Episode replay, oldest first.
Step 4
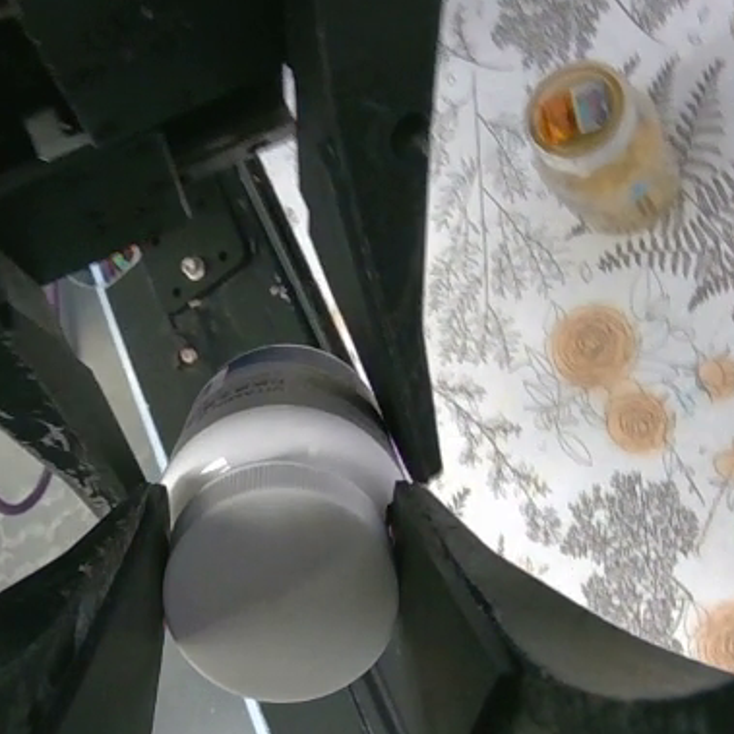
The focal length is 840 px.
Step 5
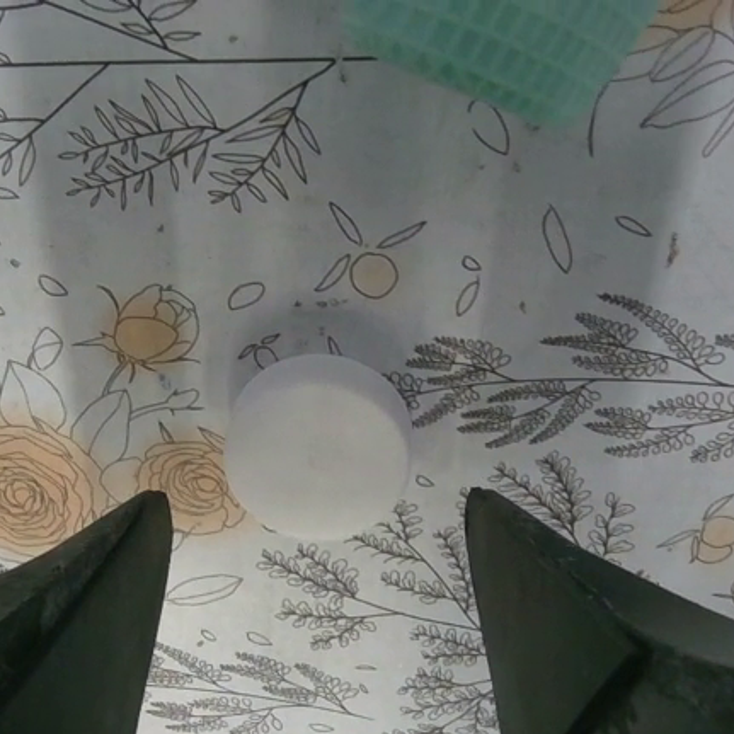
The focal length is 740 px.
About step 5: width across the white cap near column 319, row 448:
37 mm.
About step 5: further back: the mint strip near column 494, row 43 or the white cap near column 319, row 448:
The white cap.
